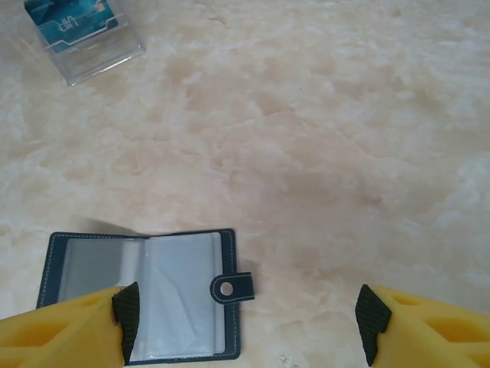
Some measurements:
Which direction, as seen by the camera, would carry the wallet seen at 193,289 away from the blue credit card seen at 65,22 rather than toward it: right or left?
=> right
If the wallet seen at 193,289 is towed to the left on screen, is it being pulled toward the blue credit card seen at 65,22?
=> yes
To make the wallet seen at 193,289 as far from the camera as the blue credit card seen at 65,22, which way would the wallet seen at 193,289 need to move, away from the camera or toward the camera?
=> away from the camera
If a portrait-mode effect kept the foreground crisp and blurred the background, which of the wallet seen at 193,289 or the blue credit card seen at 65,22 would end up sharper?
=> the wallet
